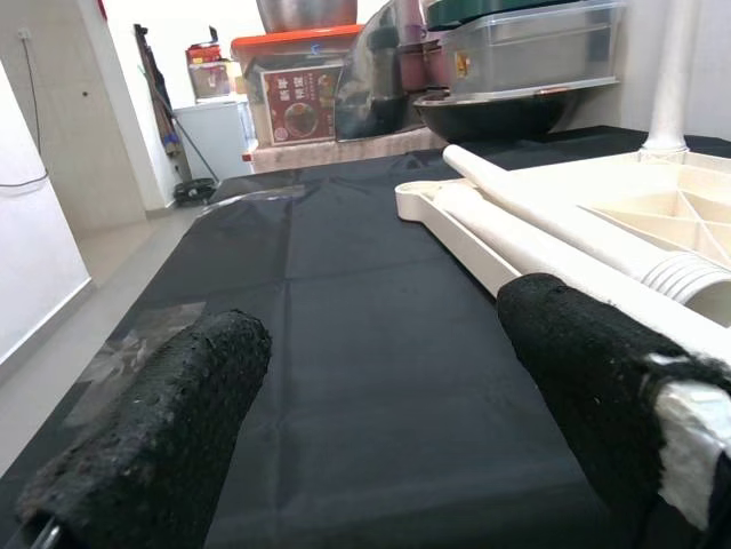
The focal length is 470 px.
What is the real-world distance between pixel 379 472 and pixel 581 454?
16.4cm

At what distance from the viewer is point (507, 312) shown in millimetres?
100

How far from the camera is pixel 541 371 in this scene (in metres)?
0.087

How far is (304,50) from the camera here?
1.203 m

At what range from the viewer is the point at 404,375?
0.290m

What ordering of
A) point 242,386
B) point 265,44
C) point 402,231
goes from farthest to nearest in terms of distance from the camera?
point 265,44, point 402,231, point 242,386

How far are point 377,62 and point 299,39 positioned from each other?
208 mm

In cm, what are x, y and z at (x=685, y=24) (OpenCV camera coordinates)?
(36.2, -28.7, 53.8)

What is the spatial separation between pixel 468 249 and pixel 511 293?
1.018ft

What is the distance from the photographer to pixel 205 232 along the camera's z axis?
611 mm

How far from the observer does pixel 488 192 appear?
1.584 ft

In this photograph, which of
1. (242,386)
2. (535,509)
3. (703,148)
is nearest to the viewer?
(242,386)

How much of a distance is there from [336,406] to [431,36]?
1.218m

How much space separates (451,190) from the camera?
486 millimetres

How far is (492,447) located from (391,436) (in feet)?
0.169

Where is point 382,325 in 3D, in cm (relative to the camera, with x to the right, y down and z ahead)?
(0.8, 3.8, 34.8)

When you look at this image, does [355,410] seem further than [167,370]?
Yes

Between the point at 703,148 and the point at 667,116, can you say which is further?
the point at 703,148

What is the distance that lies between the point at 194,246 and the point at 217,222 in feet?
0.297

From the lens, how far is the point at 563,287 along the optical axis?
89 mm

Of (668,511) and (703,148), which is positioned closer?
(668,511)

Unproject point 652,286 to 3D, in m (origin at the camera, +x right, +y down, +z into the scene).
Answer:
(0.160, 0.007, 0.265)

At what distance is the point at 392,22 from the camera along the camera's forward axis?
1.224 meters
